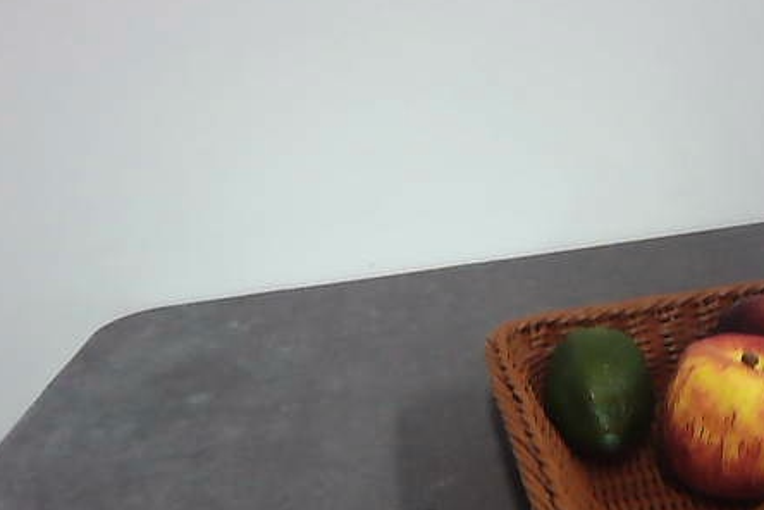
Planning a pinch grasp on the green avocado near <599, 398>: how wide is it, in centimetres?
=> 5
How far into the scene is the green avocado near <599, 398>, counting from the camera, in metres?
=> 0.38
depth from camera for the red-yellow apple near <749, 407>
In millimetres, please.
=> 326
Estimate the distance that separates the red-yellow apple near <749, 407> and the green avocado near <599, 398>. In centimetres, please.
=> 7
